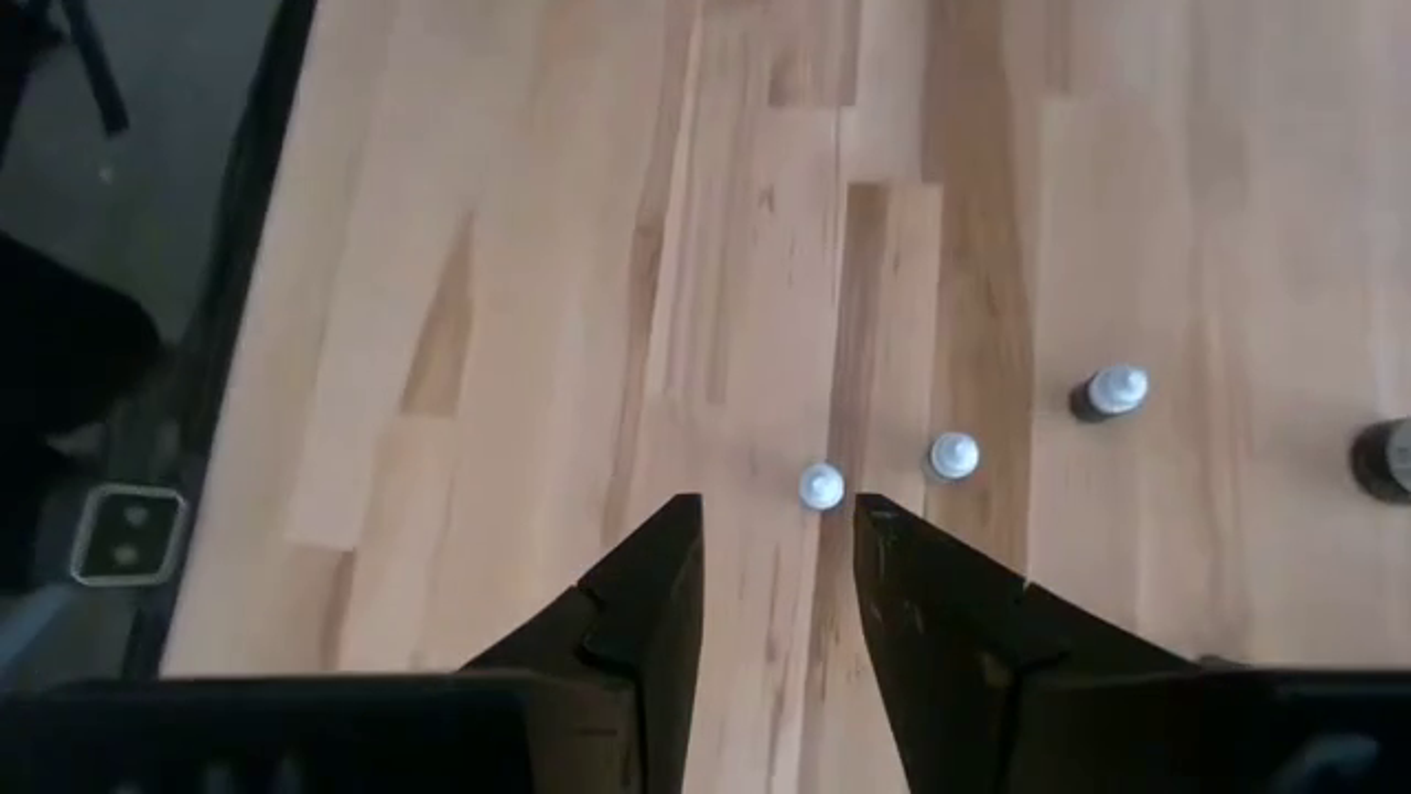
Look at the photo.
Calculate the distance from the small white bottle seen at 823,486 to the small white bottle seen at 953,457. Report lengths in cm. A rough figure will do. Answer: 5 centimeters
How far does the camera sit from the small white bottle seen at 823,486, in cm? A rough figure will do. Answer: 28 centimeters
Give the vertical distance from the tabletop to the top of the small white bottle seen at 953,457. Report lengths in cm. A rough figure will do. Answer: 4 centimeters
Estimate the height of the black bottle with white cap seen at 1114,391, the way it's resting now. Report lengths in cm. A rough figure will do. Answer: 4 centimeters
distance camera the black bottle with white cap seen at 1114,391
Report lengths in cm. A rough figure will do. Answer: 27 centimeters
